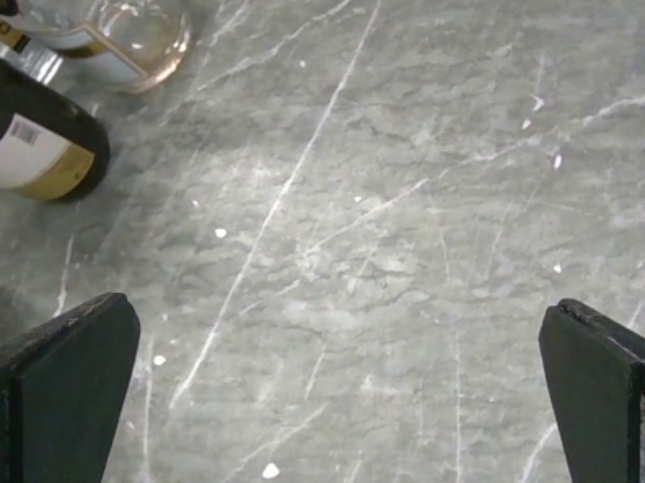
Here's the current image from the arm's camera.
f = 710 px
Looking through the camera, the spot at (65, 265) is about 52 cm away.
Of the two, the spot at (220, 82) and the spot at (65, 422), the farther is the spot at (220, 82).
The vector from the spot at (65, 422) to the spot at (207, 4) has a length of 46 cm.
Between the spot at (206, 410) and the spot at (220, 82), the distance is 23 cm.
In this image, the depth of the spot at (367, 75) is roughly 48 cm.
